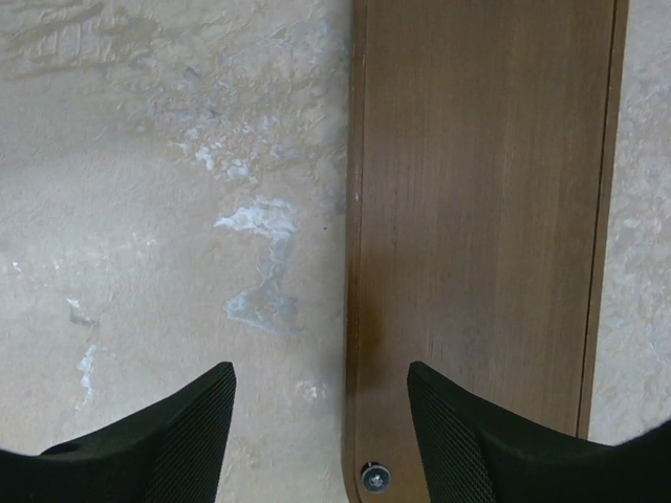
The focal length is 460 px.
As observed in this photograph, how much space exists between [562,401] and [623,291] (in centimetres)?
6.4

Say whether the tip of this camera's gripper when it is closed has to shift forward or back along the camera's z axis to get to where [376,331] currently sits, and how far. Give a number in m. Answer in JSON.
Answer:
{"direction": "forward", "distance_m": 0.028}

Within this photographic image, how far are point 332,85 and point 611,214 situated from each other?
0.446 ft

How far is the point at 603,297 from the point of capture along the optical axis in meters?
0.208

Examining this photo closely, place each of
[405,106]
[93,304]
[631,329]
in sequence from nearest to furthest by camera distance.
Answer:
[405,106]
[93,304]
[631,329]

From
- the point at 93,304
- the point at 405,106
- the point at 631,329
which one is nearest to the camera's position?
the point at 405,106

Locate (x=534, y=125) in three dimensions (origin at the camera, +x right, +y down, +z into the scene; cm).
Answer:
(7.4, -4.7, 17.0)

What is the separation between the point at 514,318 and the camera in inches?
6.99

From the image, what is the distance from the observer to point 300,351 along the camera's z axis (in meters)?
0.200

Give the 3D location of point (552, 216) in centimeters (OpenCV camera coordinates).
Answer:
(8.3, -1.3, 17.4)

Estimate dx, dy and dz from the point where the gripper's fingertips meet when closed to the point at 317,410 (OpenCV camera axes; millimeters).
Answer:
(-4, 34, 58)

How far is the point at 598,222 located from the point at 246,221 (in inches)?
5.48

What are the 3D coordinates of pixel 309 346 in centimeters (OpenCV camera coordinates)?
(-1.1, 4.2, 20.0)

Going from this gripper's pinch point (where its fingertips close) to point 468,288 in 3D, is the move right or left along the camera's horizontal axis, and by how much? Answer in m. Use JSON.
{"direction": "right", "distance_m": 0.055}

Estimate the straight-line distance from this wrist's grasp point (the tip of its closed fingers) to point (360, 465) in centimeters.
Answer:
6.0

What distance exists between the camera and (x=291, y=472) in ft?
0.676

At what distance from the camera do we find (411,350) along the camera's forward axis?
0.577 feet

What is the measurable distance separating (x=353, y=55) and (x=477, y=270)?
92 mm

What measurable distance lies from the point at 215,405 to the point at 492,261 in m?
0.114

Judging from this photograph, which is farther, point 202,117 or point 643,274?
point 643,274

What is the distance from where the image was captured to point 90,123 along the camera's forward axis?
18.3cm

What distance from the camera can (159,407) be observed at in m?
0.095

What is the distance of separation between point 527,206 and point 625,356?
99 millimetres

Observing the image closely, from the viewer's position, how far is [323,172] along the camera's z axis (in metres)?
0.192

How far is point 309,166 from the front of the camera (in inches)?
7.54

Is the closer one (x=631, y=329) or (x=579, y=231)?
(x=579, y=231)

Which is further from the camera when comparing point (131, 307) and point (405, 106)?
point (131, 307)
